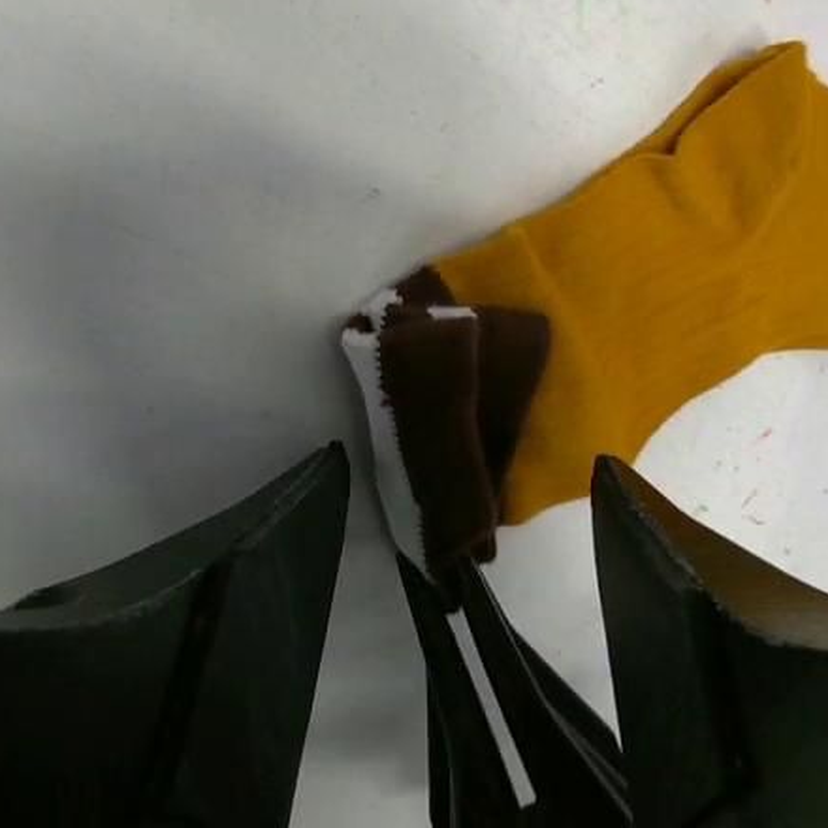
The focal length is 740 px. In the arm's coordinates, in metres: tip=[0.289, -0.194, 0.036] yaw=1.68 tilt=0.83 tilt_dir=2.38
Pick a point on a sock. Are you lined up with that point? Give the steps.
Sock: at (783, 217)
Going straight down, the gripper lands at: (456, 460)
Offset right in the image: about 0.124 m
Offset up in the image: about 0.037 m
Image right, in the arm's axes = (cos(yaw), sin(yaw)) = (cos(1.68), sin(1.68)) = (-0.109, 0.994)
Image up, in the arm's axes = (-sin(yaw), cos(yaw)) = (-0.994, -0.109)
Move = offset right * image right + offset up * image up = 0.124 * (-0.109, 0.994) + 0.037 * (-0.994, -0.109) = (-0.050, 0.119) m
New position = tip + move = (0.289, -0.194) + (-0.050, 0.119) = (0.239, -0.075) m
Length of the move = sqrt((-0.050)^2 + 0.119^2) = 0.129 m
Lined up (within 0.02 m)? 0.129 >= 0.02, so no
